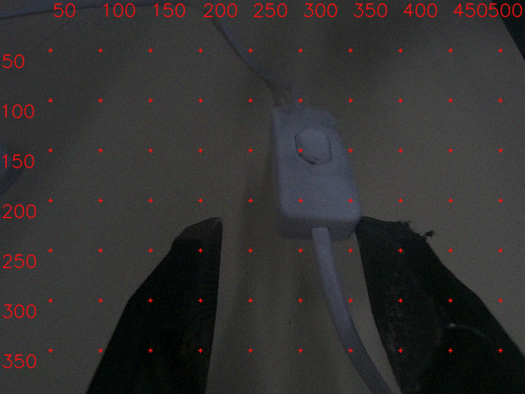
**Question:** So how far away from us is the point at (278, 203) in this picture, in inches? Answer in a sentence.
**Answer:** It's roughly 4.0 inches from the lens.

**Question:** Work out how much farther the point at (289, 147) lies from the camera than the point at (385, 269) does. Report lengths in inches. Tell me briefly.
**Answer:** About 1.3 inches further away.

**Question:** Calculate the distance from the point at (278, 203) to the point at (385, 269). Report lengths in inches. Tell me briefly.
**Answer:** Best guess: 1.5 inches.

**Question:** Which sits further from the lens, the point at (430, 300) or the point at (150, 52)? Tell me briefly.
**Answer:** Farther: the point at (150, 52)

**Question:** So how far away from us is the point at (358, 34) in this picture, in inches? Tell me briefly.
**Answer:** Roughly 11.0 inches.

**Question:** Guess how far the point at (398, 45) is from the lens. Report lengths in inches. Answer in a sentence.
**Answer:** Its depth is about 10.7 inches.

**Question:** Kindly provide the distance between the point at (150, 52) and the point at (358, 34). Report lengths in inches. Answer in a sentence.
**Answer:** I'd say 6.9 inches.

